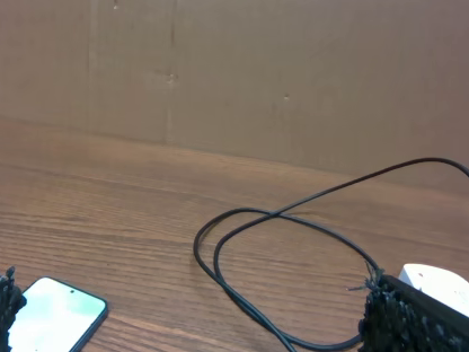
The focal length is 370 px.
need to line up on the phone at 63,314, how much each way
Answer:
Just 10.7 cm to the left and 16.8 cm down.
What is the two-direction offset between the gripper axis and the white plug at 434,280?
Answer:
The in-plane displacement from the gripper axis to the white plug at 434,280 amounts to 22.7 cm to the right and 17.7 cm down.
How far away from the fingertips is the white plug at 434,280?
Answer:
approx 34.8 cm
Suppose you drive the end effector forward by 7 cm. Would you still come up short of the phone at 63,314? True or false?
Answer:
True
